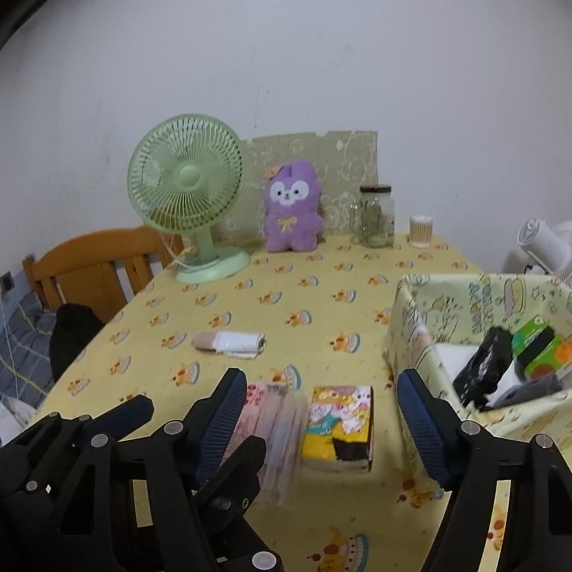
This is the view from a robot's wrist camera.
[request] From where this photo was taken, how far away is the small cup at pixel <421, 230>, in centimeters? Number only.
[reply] 57.8
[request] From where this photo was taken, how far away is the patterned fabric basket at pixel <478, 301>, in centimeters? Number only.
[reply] 23.0
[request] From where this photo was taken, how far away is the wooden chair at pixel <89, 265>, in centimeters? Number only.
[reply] 69.1
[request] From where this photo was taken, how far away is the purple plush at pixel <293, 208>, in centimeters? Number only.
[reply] 57.1
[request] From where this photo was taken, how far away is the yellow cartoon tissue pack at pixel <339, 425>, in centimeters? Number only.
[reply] 19.0
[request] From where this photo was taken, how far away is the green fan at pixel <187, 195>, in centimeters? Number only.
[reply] 38.5
